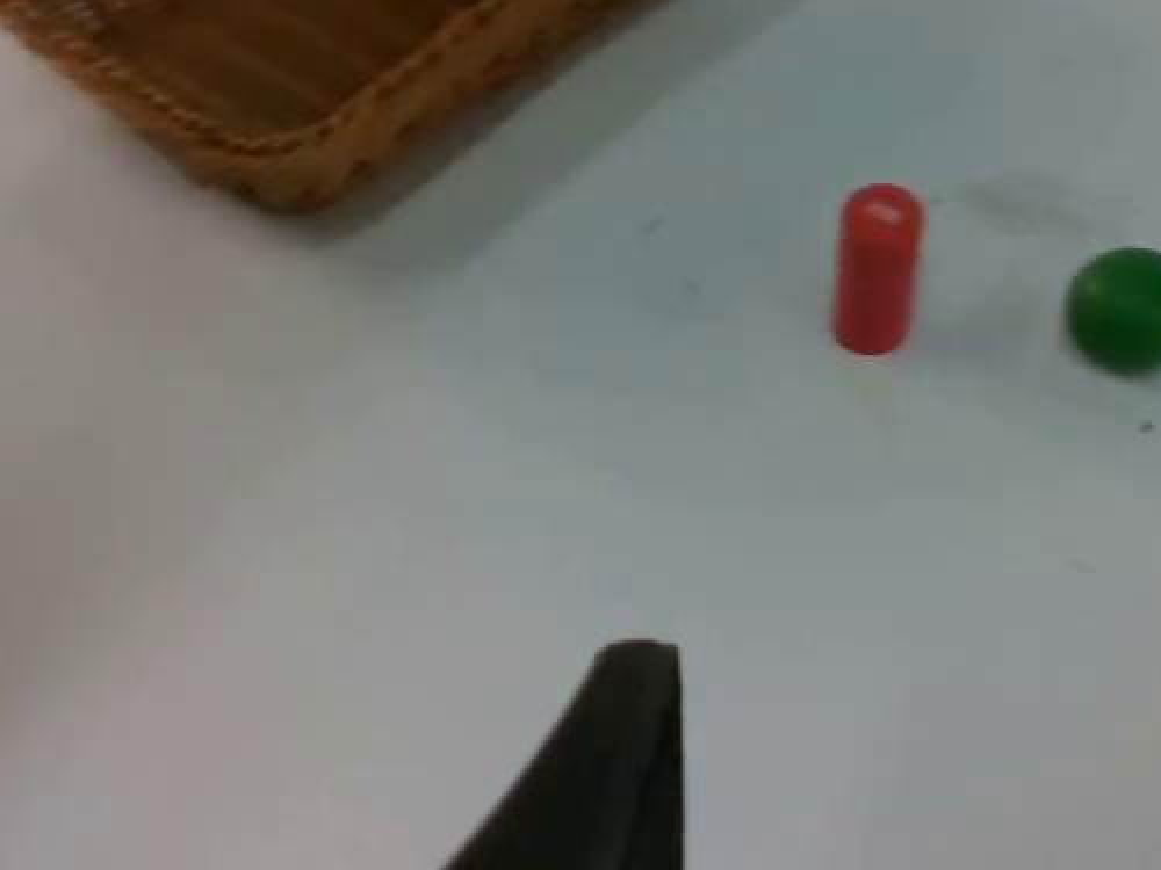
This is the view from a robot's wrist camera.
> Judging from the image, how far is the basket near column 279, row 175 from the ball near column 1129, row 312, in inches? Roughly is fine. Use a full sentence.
The straight-line distance between the basket and the ball is 12 inches.
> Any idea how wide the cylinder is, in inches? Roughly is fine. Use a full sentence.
The cylinder is roughly 1 inch across.
